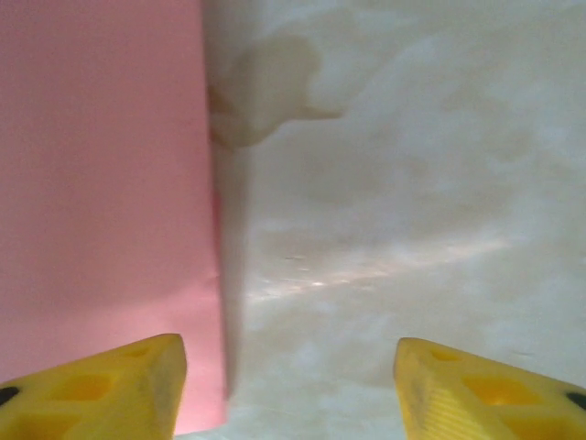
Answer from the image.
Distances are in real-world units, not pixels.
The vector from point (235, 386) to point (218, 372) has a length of 0.010 m.
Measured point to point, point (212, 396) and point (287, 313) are 0.051 m apart.
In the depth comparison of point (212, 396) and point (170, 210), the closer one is point (170, 210).
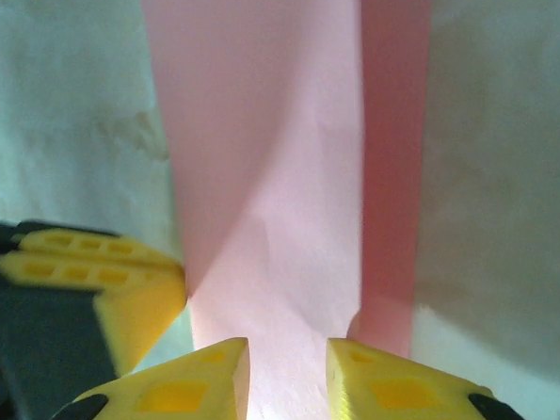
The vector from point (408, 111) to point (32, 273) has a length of 0.130 m.
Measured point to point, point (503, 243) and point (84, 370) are 0.133 m apart.
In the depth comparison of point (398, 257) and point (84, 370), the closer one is point (398, 257).
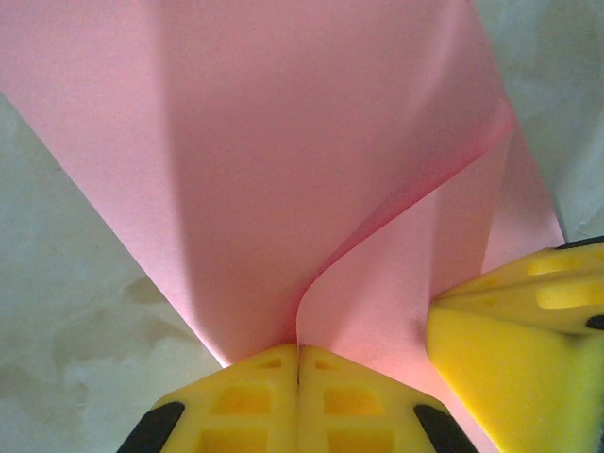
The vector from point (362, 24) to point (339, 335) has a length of 0.074 m.
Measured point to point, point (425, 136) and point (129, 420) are 0.099 m apart.
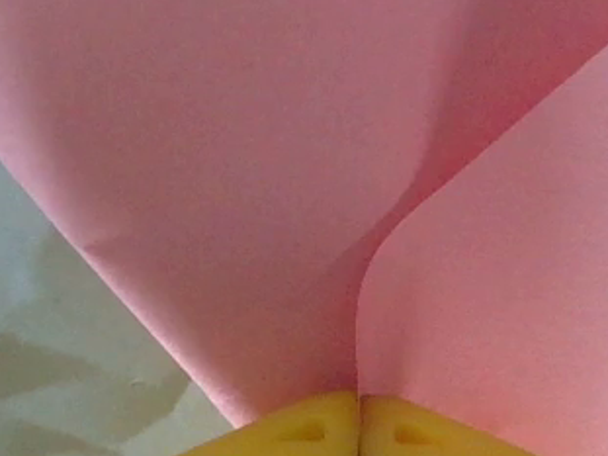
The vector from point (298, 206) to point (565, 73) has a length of 0.036 m.
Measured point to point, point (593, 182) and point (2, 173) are 0.069 m apart.
